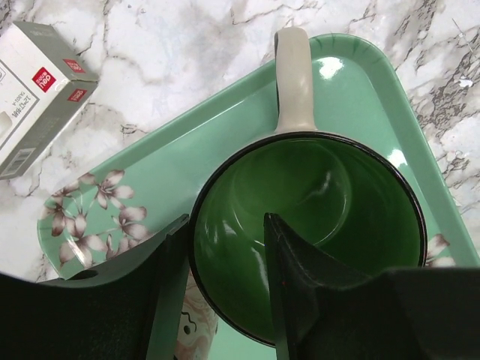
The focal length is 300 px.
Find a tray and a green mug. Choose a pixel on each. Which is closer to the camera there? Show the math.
Tray: pixel (129, 198), depth ≈ 24.6 cm
Green mug: pixel (335, 190), depth ≈ 18.3 cm
Depths: 18.3 < 24.6
Closer: green mug
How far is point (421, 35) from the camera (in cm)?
20.5
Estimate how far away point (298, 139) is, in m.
0.118
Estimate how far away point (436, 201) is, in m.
0.219
